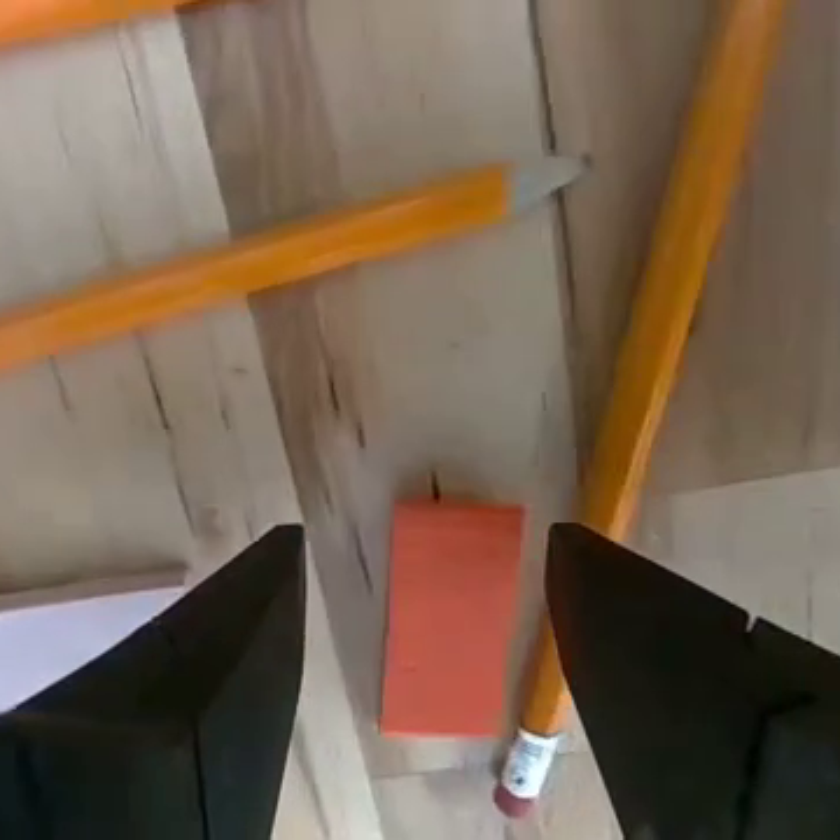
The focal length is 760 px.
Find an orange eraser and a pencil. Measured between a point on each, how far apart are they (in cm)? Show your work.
Orange eraser: at (458, 540), depth ≈ 11.9 cm
Pencil: at (386, 225), depth ≈ 10.1 cm
Difference across the image ≈ 4.6 cm
Depth difference = 11.9 - 10.1 = 1.8 cm
Distance = sqrt(difference across the image^2 + depth difference^2) = sqrt(4.6^2 + 1.8^2) = 4.9 cm
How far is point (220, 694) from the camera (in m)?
0.062
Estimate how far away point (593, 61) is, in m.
0.097
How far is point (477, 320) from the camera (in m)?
0.110
